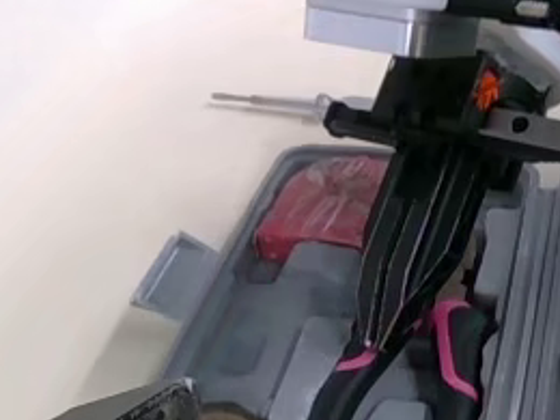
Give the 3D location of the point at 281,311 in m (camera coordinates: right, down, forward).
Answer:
(0.001, 0.039, 0.323)

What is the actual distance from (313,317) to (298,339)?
0.42 inches

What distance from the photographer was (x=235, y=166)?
0.43 meters

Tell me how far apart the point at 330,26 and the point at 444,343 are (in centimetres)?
11.1

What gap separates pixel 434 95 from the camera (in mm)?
273

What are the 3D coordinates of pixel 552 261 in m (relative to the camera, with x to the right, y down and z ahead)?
(0.101, 0.019, 0.304)

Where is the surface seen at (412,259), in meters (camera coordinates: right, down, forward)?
(0.046, 0.017, 0.288)

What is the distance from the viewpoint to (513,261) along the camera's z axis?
30.9cm

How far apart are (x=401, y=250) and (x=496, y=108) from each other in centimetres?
5.7

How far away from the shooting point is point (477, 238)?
328mm

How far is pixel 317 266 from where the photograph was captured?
33.1cm

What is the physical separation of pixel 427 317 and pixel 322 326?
0.04 m

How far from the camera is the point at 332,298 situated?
12.61 inches

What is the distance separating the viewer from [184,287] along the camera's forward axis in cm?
34.3

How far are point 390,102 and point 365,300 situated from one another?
67 millimetres

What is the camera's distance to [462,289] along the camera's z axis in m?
0.30

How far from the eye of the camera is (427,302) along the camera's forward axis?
293 mm

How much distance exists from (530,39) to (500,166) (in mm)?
45
